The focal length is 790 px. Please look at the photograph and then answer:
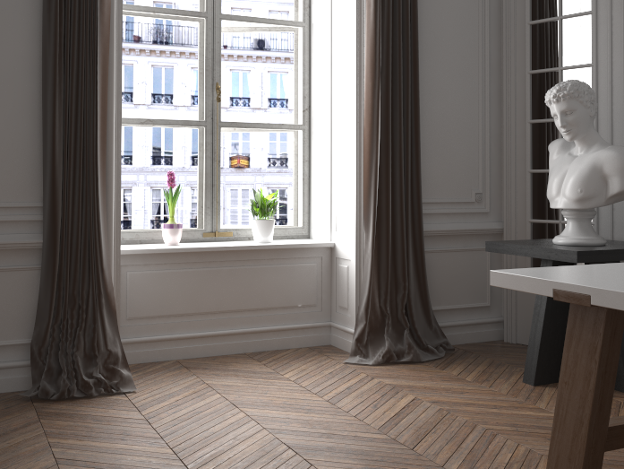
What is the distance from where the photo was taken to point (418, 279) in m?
5.15

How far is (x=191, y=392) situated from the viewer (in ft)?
13.8

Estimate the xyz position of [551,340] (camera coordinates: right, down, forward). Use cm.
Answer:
(130, 57, 435)

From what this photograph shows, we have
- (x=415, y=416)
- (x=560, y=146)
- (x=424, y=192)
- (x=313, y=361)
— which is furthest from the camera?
(x=424, y=192)

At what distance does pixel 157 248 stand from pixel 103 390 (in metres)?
1.00

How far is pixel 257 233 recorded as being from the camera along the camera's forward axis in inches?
207

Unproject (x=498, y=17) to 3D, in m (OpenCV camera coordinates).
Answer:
(1.31, -1.53, 5.45)

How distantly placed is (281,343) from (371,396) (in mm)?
1254

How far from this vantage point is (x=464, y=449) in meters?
3.31

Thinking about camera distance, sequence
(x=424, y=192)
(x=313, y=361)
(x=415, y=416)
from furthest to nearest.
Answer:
(x=424, y=192) > (x=313, y=361) > (x=415, y=416)

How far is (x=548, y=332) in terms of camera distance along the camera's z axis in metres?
4.34

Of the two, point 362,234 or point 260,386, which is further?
point 362,234

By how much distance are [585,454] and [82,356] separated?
259 centimetres

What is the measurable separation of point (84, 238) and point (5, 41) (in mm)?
1113

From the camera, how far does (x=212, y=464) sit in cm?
316

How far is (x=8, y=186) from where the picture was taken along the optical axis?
4.20 meters

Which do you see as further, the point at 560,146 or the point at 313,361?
the point at 313,361

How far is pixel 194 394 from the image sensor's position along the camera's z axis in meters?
4.19

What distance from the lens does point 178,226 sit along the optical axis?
5.05 m

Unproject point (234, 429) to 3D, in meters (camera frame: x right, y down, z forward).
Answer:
(-0.34, 0.86, 3.59)

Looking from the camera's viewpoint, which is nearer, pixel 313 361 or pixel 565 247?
pixel 565 247

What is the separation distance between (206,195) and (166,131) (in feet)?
9.78

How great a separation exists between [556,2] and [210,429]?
11.4 ft
